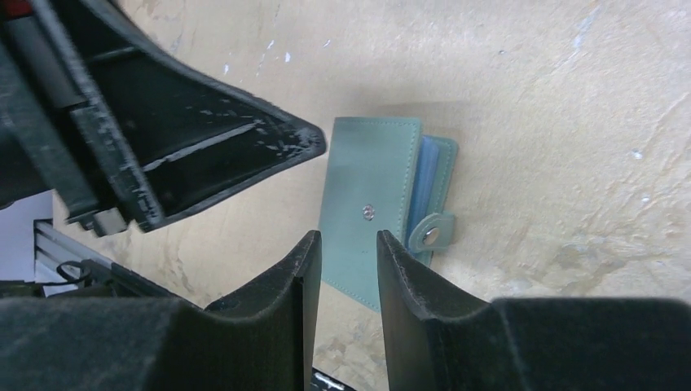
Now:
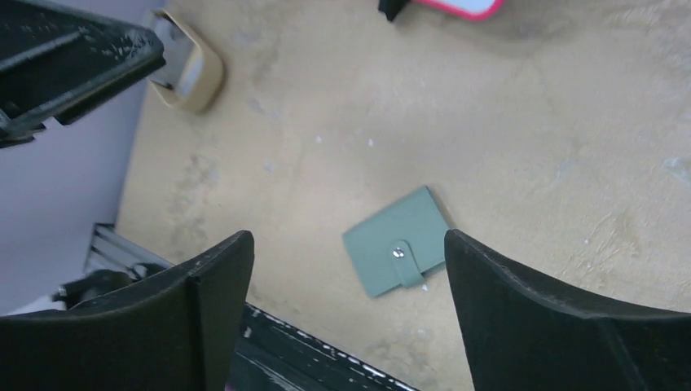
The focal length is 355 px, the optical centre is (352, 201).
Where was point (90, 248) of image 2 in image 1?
[35, 249]
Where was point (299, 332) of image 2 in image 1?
hidden
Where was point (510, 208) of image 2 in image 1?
[497, 120]
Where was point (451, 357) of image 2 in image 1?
hidden
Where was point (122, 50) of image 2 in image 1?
moved
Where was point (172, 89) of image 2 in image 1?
hidden
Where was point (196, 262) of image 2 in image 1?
on the gripper
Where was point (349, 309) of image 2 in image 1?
hidden
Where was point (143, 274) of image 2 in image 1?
[77, 276]
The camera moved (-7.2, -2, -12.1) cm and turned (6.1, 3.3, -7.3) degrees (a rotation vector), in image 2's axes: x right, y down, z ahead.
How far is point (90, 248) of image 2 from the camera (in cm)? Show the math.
In image 1: (35, 249)
Lens distortion: small
Corrected for the turn = (35, 249) rotated by (-6.1, -3.3, 7.3) degrees = (-15, 247)
Parallax in x = -15 - 90 = -105 px
Pixels from centre = -15 - 352 = -367 px
Depth = (focal length × move right - pixels from centre × move ahead) / parallax = (355 × (-7.2) - (-367) × (-12.1)) / (-105) = (-2556 - 4440.7) / (-105) = -6996.7 / (-105) = 66.6 cm
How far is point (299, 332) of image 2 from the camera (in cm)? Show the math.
In image 1: hidden, so can't triangulate
Estimated depth ≈ 41.3 cm
